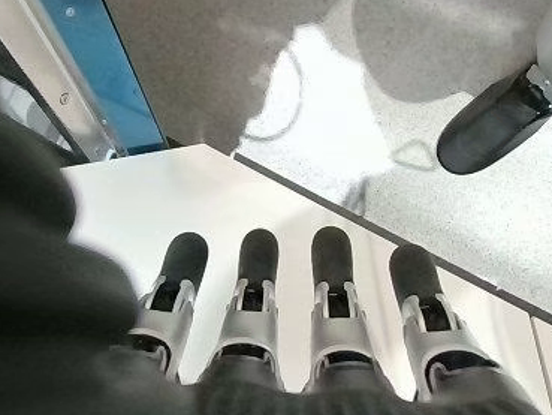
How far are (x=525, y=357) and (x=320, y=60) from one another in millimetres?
378

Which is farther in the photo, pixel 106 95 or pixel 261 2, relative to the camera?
pixel 261 2

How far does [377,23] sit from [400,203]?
20.3 centimetres

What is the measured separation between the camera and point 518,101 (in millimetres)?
455

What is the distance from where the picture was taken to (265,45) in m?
0.591

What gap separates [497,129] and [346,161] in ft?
0.558

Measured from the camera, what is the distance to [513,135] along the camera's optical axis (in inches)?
18.67

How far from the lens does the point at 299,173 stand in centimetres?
61.9

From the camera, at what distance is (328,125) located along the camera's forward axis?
0.586 m

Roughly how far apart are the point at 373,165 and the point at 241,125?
187 millimetres

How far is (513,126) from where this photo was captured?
46.9 cm

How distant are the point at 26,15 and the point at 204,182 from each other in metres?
0.216

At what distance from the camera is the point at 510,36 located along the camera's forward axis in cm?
48.5

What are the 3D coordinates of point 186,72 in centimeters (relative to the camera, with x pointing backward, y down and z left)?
(-64.9, -18.2, 12.2)

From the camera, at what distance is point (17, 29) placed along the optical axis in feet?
1.056

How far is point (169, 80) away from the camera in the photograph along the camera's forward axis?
2.180 feet

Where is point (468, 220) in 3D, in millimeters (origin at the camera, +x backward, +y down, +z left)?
(-543, 16, -219)

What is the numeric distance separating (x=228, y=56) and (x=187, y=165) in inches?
7.41

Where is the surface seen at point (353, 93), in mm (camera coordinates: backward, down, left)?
(-565, -134, -92)
